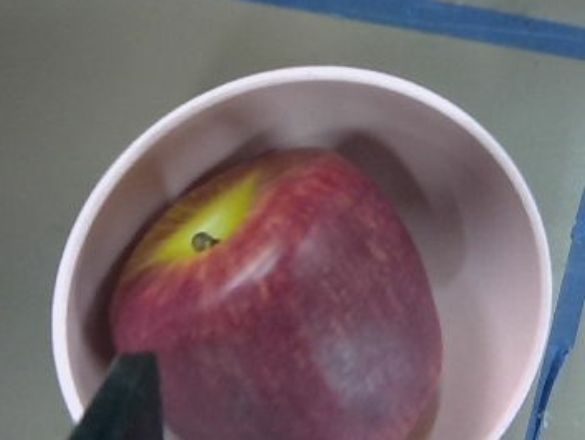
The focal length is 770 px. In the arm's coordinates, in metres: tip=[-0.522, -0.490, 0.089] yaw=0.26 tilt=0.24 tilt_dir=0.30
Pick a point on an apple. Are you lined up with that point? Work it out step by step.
Apple: pixel (275, 290)
Spot straight below the gripper: (363, 336)
Gap right in the picture ≈ -0.020 m
Gap up in the picture ≈ 0.014 m
Picture right, in the arm's axes = (cos(yaw), sin(yaw)) = (cos(0.26), sin(0.26)) = (0.966, 0.257)
Picture up, in the arm's axes = (-sin(yaw), cos(yaw)) = (-0.257, 0.966)
Move = gap right * picture right + gap up * picture up = -0.020 * (0.966, 0.257) + 0.014 * (-0.257, 0.966) = (-0.023, 0.008) m
Target = tip + move = (-0.522, -0.490) + (-0.023, 0.008) = (-0.545, -0.482) m
Distance to move = sqrt((-0.023)^2 + 0.008^2) = 0.024 m
Lined up (within 0.02 m)? 0.024 >= 0.02, so no
